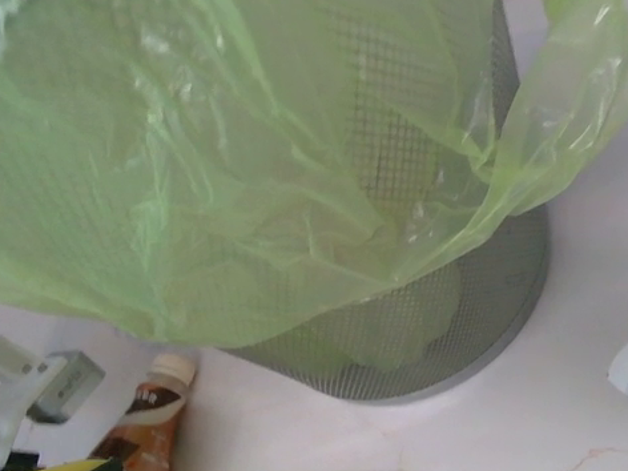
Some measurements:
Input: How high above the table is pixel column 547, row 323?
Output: 0.0 cm.
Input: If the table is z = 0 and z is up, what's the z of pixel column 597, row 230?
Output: 0.0 cm.
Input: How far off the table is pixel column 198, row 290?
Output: 18.5 cm.
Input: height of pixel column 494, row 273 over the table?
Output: 5.9 cm.
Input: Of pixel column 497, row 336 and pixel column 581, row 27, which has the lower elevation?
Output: Pixel column 497, row 336.
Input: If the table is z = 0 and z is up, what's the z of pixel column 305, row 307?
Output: 15.4 cm.
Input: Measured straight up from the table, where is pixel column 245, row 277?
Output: 18.0 cm.
